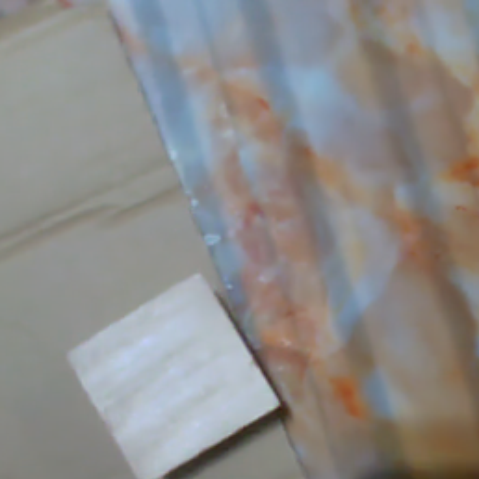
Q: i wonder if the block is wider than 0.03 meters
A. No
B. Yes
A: B
